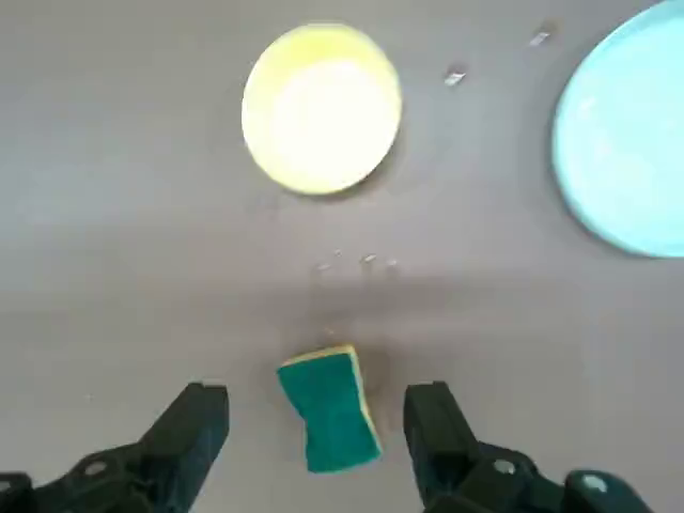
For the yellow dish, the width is 4.9 inches.
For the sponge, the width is 2.3 inches.
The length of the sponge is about 4.2 inches.
